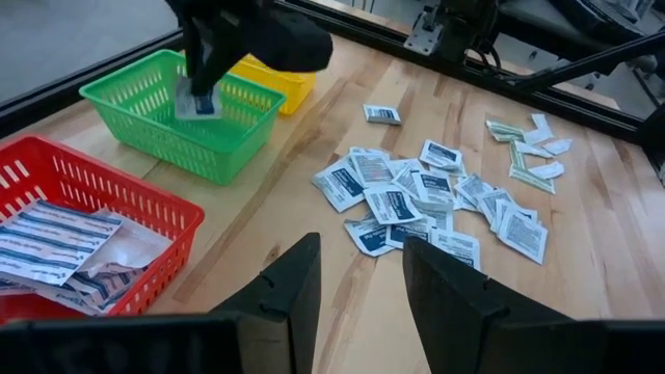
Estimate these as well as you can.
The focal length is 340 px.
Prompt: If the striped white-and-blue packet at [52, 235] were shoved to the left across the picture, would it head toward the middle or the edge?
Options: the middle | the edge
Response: the edge

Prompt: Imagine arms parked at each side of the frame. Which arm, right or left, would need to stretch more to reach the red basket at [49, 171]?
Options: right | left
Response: right

